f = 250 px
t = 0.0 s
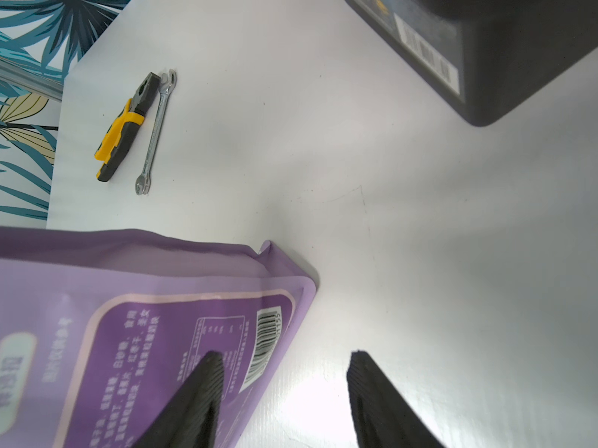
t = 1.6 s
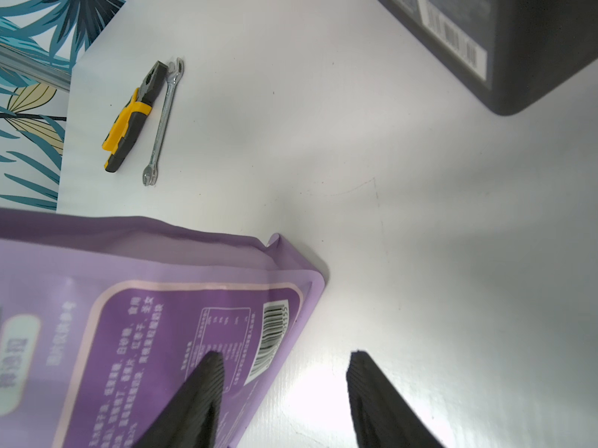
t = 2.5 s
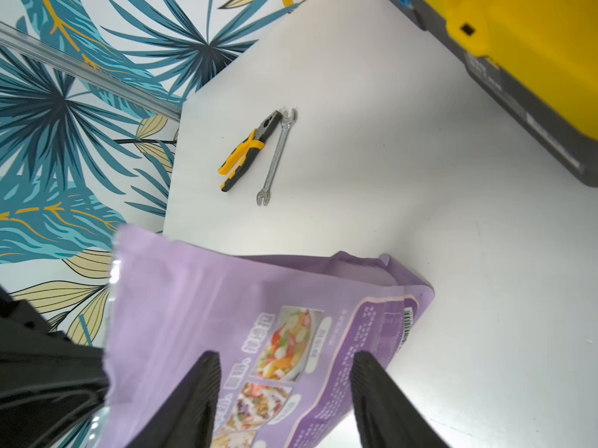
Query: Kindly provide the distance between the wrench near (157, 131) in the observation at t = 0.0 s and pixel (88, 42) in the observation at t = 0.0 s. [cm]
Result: Around 40.2 centimeters
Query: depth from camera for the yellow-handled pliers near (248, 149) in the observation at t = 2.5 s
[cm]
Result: Around 43.2 centimeters
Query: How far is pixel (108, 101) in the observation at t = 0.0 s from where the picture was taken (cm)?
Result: Around 41.0 centimeters
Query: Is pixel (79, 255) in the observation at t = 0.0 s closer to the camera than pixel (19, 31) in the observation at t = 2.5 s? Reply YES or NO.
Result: YES
